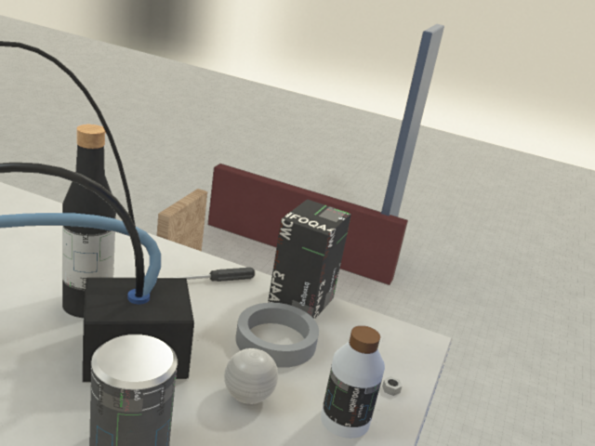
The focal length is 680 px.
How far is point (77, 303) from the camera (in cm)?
81.1
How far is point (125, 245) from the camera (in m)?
0.989
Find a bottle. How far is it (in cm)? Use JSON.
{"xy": [84, 242], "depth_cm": 77.4}
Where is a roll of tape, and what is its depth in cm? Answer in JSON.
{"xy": [282, 318], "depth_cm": 86.7}
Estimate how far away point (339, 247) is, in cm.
89.1
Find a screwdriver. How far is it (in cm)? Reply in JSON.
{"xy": [225, 274], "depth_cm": 93.6}
